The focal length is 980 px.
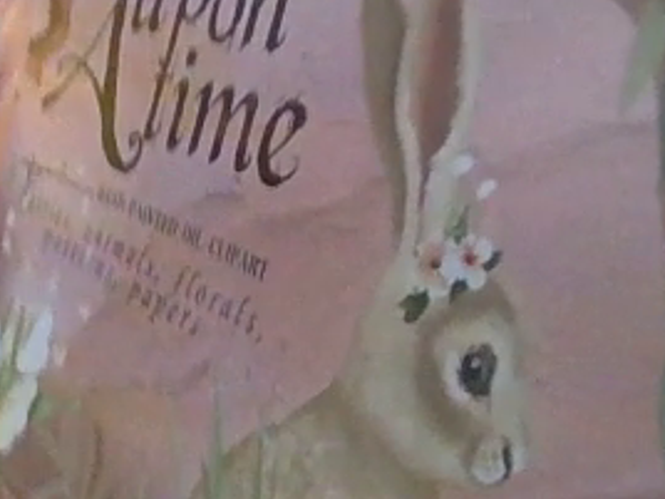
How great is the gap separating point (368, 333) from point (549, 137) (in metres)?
0.030

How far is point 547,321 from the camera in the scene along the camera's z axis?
90mm

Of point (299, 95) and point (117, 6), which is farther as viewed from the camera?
point (117, 6)

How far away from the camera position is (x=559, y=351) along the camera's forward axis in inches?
3.51

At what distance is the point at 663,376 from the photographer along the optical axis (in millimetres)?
82

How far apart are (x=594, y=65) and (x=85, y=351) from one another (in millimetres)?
90

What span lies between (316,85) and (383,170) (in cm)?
1.7

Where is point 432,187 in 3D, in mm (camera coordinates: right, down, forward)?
(11, -7, 101)

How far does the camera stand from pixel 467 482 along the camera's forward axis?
0.311 ft

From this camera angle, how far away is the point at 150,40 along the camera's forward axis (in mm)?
144

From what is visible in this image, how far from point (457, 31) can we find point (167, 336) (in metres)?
0.058

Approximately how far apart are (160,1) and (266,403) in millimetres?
63

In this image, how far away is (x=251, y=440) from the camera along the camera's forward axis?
0.389 ft

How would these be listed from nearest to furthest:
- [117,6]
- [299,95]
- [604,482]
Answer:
[604,482], [299,95], [117,6]

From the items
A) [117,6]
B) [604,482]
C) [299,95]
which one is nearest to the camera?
[604,482]

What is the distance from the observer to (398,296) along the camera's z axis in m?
0.103

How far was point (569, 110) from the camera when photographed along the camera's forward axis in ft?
0.298

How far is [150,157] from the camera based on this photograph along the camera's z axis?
141 millimetres

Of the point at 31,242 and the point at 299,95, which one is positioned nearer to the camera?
the point at 299,95

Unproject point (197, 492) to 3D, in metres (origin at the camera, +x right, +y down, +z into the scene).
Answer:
(-0.017, 0.030, 0.125)

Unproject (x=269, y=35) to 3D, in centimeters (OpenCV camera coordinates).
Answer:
(-0.8, -2.8, 12.5)

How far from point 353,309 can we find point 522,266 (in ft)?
0.075

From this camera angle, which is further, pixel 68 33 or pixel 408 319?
pixel 68 33
